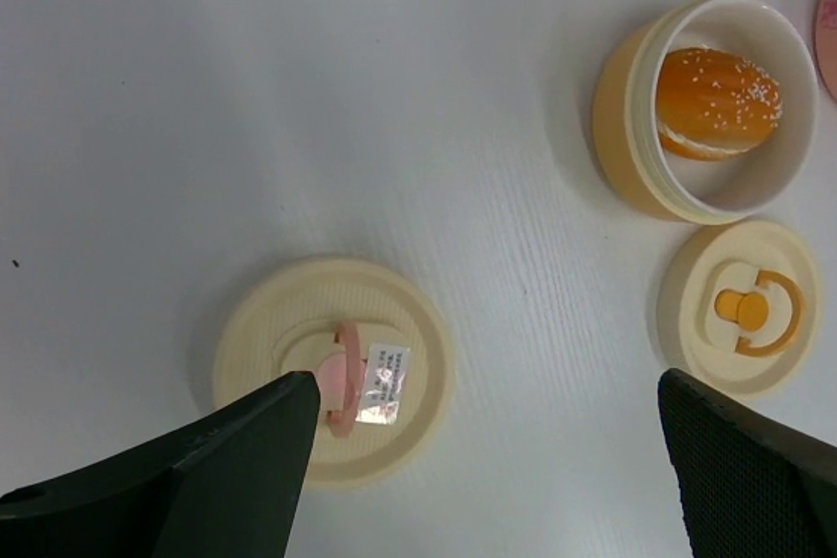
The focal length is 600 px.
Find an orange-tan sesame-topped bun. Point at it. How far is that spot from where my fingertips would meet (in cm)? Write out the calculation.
Where the fingertips would meet: pixel (482, 386), depth ≈ 14.9 cm
Orange-tan sesame-topped bun: pixel (719, 104), depth ≈ 29.2 cm
Forward = object depth - fingertip depth = 29.2 - 14.9 = 14.3 cm
Right of the fingertips ≈ 11.8 cm
Down from the fingertips ≈ -12.1 cm
Distance = sqrt(forward^2 + right^2 + down^2) = sqrt(14.3^2 + 11.8^2 + (-12.1)^2) = 22.1 cm
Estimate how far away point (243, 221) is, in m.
0.273
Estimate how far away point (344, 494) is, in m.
0.307
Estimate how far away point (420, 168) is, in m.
0.299
